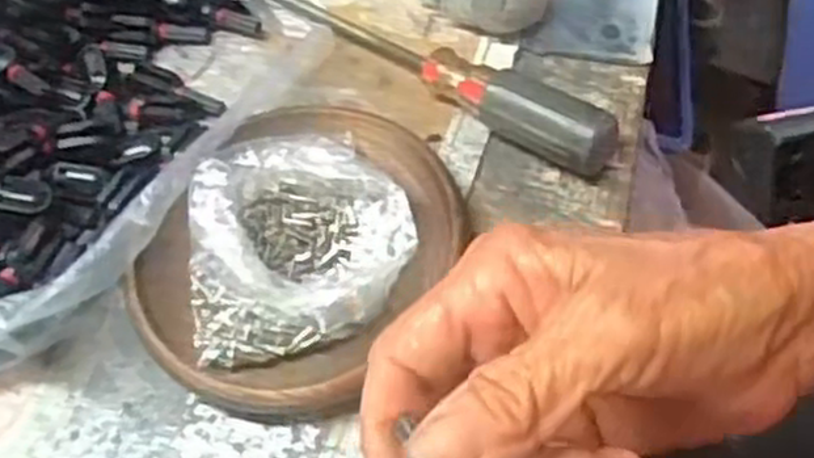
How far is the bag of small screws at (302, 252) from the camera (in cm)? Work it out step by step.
Edges: (281, 136), (281, 364)
Physical span: about 7.7 cm
Apparent span = 364 - 136 = 228 px
Focal length: about 970 px
Depth = focal length * physical span / apparent span = 970 * 7.7 / 228 = 32.8 cm
